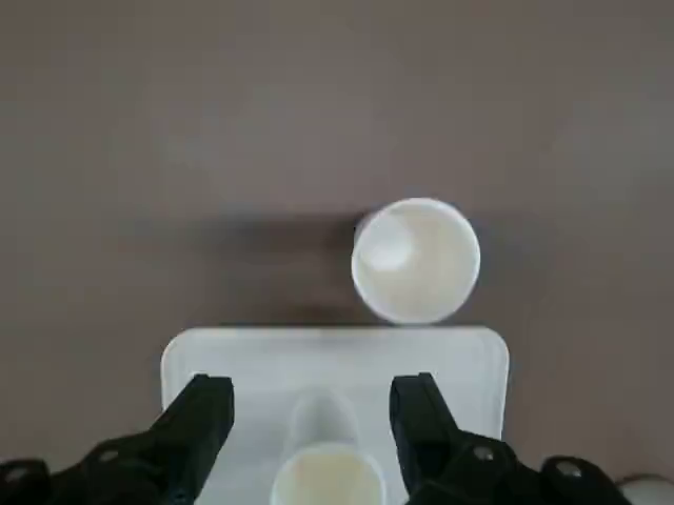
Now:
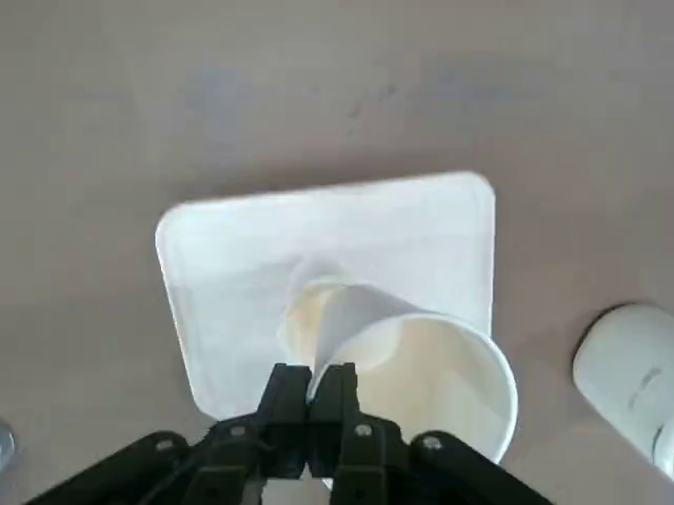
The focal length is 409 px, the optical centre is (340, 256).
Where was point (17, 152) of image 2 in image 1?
[46, 260]
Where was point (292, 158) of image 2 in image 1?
[309, 294]
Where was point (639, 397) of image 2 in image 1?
out of view
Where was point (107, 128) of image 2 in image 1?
[136, 248]
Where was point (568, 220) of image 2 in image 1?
[584, 382]
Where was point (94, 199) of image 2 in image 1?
[109, 312]
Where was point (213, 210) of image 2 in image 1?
[223, 337]
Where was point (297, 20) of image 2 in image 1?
[332, 170]
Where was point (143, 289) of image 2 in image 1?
[140, 405]
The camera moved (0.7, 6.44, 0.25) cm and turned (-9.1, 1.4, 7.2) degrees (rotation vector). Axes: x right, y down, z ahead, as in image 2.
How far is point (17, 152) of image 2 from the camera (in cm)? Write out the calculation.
Same point in image 1: (46, 260)
Lens distortion: small
Corrected for the turn = (46, 260) rotated by (9.1, -1.4, -7.2) degrees = (28, 233)
Disparity in y = 233 - 152 = 81 px
Pixels from centre = 233 - 256 = -23 px
Depth = (focal length * move down - pixels from centre * move ahead) / disparity = (409 * 6.44 - (-23) * 0.25) / 81 = (2633.96 - (-5.75)) / 81 = 2639.71 / 81 = 32.6 cm
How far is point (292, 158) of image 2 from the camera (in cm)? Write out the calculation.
Same point in image 1: (309, 294)
Lens distortion: small
Corrected for the turn = (309, 294) rotated by (9.1, -1.4, -7.2) degrees = (300, 233)
Disparity in y = 233 - 158 = 75 px
Pixels from centre = 233 - 256 = -23 px
Depth = (focal length * move down - pixels from centre * move ahead) / disparity = (409 * 6.44 - (-23) * 0.25) / 75 = (2633.96 - (-5.75)) / 75 = 2639.71 / 75 = 35.2 cm
